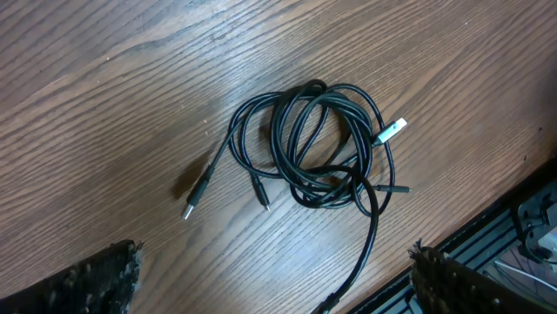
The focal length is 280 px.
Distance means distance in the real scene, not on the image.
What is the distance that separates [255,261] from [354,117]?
0.580ft

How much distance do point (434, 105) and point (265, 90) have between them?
0.190 metres

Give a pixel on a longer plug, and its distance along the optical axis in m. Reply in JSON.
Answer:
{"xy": [193, 200], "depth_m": 0.240}

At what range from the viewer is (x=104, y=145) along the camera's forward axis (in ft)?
0.765

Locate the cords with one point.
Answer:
(327,168)

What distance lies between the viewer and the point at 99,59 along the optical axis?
0.218m

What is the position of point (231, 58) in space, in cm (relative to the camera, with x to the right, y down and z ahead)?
(-4.1, -8.5, 24.3)

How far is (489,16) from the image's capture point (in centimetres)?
30.0

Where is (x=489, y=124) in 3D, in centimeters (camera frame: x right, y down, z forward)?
(25.2, -4.0, 33.6)

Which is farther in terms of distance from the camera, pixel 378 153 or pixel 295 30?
pixel 378 153

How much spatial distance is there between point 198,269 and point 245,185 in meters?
0.098

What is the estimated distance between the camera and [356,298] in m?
0.346

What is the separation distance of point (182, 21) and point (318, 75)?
12.6 centimetres

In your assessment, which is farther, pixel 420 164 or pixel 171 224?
pixel 420 164

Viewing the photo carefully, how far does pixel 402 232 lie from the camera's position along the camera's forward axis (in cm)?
34.0

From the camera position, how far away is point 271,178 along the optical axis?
26.6 cm

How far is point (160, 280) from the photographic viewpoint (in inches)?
10.79

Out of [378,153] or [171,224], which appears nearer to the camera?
[171,224]

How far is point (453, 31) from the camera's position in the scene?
293 millimetres

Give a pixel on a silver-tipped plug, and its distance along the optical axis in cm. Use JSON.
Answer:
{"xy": [392, 131], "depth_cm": 25.4}
